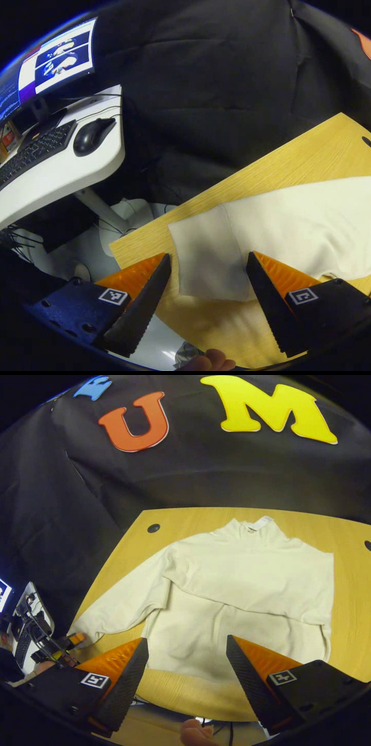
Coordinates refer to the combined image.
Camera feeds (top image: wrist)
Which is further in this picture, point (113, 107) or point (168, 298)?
point (113, 107)

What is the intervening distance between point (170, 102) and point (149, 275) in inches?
25.45

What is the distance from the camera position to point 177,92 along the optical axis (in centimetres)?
53.1

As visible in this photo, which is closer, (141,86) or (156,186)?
(141,86)

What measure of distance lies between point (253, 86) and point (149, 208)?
1.012 metres

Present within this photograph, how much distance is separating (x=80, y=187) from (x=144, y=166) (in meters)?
0.701

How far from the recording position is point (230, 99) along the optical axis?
540 mm

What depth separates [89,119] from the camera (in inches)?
13.68

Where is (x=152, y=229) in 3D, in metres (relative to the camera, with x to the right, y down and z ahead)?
(-0.035, 0.051, 0.163)

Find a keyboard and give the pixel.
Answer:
(31,151)

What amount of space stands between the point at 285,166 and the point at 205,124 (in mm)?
532

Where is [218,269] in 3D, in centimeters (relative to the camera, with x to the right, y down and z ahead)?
(2.7, 8.8, 13.2)

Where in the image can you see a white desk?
(53, 180)

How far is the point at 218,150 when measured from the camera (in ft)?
2.560

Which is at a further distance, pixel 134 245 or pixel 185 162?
pixel 185 162

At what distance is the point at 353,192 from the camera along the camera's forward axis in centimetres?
14.6

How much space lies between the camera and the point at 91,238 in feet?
3.426

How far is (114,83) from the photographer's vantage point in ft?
1.629

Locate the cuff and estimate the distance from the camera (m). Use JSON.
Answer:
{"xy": [208, 257], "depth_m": 0.140}

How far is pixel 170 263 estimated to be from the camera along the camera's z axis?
0.461ft
